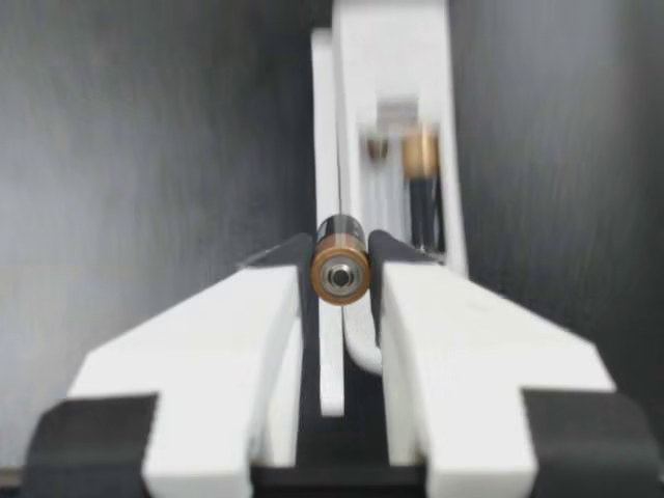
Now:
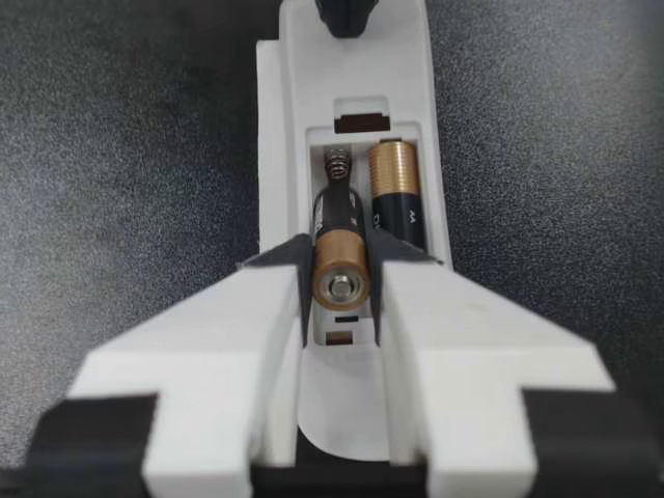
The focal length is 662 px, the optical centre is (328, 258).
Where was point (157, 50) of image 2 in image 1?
[234, 55]
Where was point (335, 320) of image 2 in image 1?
hidden
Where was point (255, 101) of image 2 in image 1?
[312, 96]
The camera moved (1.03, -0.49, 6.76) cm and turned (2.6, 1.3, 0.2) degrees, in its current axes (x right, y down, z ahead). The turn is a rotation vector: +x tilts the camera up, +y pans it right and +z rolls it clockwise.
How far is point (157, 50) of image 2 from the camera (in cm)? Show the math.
Same point in image 1: (234, 55)
Lens distortion: small
Without the rotation = (234, 55) rotated by (-2.6, -1.3, -0.2) degrees = (219, 87)
Parallax in x = 219 - 157 = 62 px
Pixels from centre = 219 - 328 = -109 px
Depth = (focal length · move right - pixels from centre · move ahead) / parallax = (662 · 1.03 - (-109) · 6.76) / 62 = (681.86 - (-736.84)) / 62 = 1418.7 / 62 = 22.9 cm
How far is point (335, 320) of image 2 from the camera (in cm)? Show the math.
Same point in image 1: hidden, so can't triangulate
Depth by eye ≈ 17.1 cm
